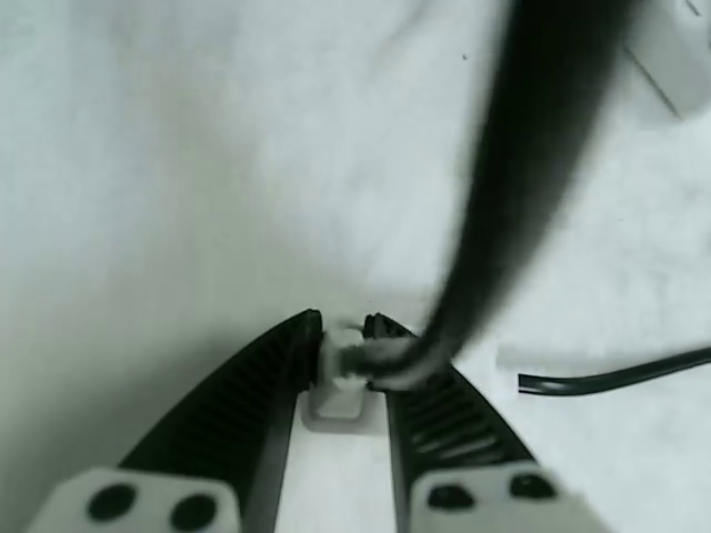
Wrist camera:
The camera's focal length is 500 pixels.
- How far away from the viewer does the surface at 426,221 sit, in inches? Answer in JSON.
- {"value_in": 6}
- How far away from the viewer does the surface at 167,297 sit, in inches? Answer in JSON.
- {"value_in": 6}
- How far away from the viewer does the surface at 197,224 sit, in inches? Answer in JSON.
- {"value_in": 6}
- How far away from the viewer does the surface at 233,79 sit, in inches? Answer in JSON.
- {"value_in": 6}
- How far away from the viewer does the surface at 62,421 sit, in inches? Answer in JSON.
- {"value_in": 5}
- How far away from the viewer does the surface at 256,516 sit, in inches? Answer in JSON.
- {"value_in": 3}
